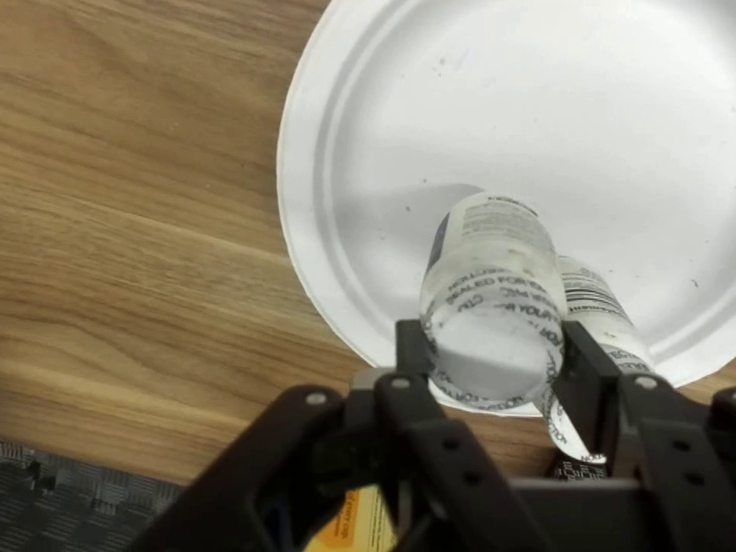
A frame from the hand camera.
**Question:** Which is further off, point 202,34 or point 619,523?
**Answer:** point 202,34

**Question:** Is point 672,406 more than 20 centimetres from where the picture was taken?
**Answer:** no

**Question:** how far away is point 286,139 from the camera in this shot
Measure in cm.
**Answer:** 21.6 centimetres

**Question:** How far does point 174,233 lie from the point of view of this shot in cm?
**Answer:** 26.2 centimetres

**Question:** What is the distance between the camera and point 68,44 in cm?
**Answer:** 22.8 centimetres

